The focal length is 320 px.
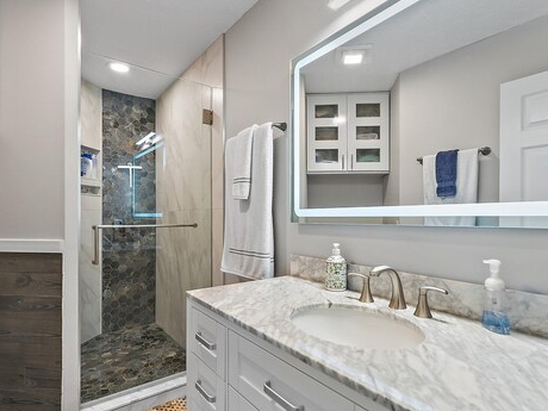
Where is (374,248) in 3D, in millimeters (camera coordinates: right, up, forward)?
(386, -167, 1217)

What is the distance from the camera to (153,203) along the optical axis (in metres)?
2.42

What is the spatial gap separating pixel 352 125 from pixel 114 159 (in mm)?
1746

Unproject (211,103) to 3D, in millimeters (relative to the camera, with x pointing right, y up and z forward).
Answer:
(-447, 730, 2365)

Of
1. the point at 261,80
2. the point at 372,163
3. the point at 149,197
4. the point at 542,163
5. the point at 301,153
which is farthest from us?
the point at 149,197

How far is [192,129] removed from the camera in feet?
8.23

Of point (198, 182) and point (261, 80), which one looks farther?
point (198, 182)

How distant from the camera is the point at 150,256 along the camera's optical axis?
7.99 feet

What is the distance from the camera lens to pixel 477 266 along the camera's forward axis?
909 mm

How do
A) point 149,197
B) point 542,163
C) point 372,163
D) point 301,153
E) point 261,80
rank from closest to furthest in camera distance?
1. point 542,163
2. point 372,163
3. point 301,153
4. point 261,80
5. point 149,197

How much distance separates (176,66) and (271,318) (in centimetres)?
241

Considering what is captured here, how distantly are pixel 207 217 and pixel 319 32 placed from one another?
1406 millimetres

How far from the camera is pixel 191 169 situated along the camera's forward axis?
8.12ft

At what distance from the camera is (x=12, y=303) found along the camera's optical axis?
170 centimetres

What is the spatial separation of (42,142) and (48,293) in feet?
2.62

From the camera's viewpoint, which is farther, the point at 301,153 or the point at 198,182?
the point at 198,182

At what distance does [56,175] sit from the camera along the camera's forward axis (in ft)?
5.66

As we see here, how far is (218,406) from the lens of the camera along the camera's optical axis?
1002 mm

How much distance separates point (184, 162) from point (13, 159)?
3.34 feet

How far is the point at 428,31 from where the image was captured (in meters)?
1.08

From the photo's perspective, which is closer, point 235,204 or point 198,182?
point 235,204

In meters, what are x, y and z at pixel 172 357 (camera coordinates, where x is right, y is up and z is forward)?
(-0.71, -1.06, 2.19)

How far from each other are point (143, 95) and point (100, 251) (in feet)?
4.46
